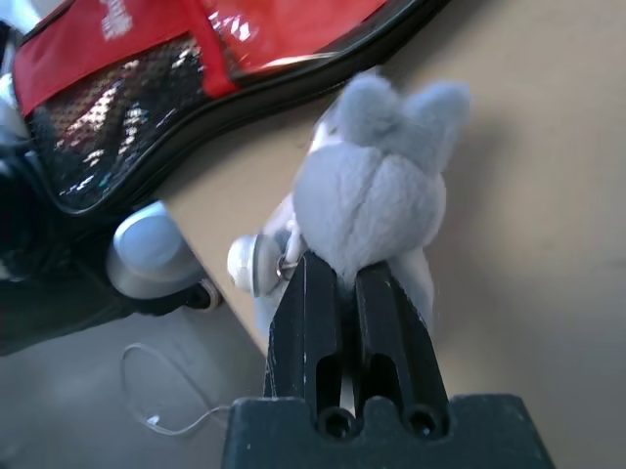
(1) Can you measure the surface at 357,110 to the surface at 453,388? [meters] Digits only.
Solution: 0.114
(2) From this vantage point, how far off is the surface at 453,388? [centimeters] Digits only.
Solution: 15.0
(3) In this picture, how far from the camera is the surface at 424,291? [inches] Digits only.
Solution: 4.4
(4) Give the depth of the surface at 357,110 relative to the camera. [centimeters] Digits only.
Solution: 10.0
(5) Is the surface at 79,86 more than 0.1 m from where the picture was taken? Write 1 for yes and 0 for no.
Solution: 1
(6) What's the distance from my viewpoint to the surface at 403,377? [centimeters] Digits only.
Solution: 7.2
